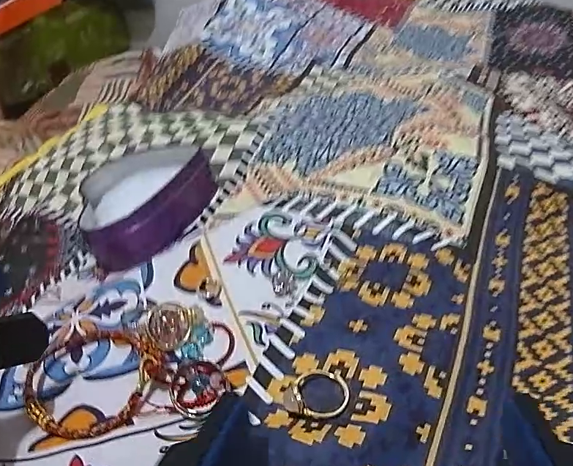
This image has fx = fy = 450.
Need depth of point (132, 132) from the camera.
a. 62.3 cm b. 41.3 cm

b.

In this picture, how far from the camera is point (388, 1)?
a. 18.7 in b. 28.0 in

b.

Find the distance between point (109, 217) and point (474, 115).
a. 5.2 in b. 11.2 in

b.

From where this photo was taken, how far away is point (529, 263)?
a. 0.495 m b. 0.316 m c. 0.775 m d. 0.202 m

d.

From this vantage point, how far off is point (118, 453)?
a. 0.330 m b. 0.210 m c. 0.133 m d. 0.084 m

c.

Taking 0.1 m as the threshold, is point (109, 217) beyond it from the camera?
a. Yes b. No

a.

